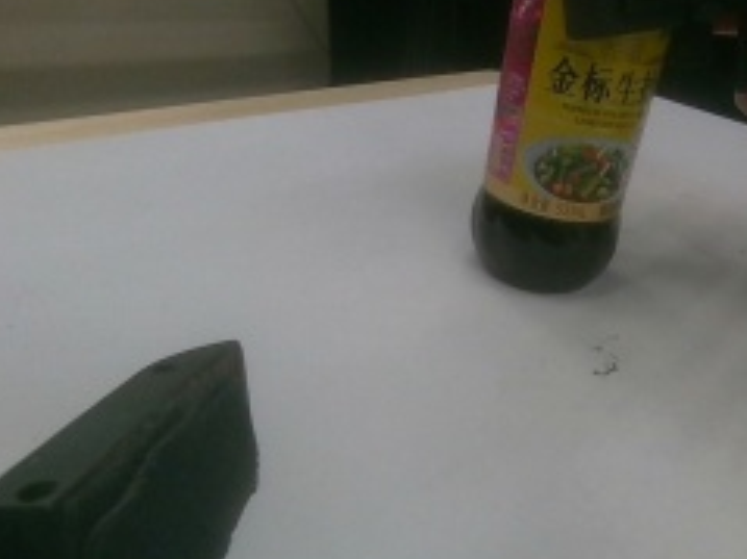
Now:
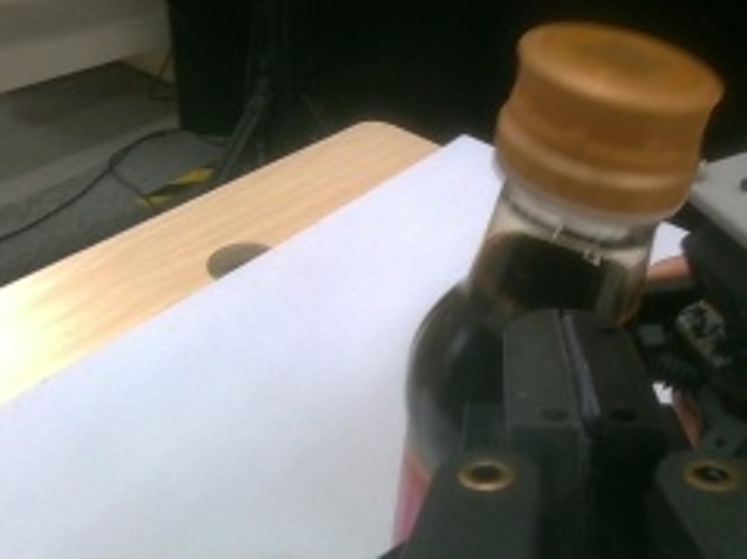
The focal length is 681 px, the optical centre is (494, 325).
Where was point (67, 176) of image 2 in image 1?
hidden
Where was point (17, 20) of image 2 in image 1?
[210, 72]
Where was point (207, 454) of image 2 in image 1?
[338, 165]
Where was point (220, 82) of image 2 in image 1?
hidden
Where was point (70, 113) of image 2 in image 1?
hidden
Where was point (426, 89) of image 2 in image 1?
hidden
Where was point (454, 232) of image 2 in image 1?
hidden
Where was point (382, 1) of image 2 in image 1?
hidden
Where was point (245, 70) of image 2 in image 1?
hidden
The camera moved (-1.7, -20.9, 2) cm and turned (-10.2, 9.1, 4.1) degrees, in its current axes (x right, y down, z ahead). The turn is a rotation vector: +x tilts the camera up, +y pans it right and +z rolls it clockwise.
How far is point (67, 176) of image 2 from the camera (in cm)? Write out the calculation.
Match in image 1: hidden, so can't triangulate
Depth ~ 162.7 cm
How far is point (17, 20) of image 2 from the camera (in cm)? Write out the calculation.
Match in image 1: (210, 72)
Lens distortion: small
Corrected for the turn = (210, 72) rotated by (10.2, -9.1, -4.1) degrees = (12, -80)
Disparity in y = -80 - 20 = -100 px
Pixels from centre = -80 - 325 = -405 px
Depth = (focal length * move down - pixels from centre * move ahead) / disparity = (681 * (-20.9) - (-405) * 2) / (-100) = (-14232.9 - (-810)) / (-100) = -13422.9 / (-100) = 134.2 cm
